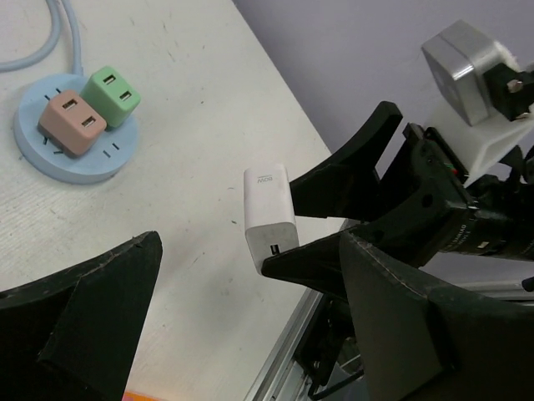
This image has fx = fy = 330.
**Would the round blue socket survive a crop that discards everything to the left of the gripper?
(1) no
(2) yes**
1

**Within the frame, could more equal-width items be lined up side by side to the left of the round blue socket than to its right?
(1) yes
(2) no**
2

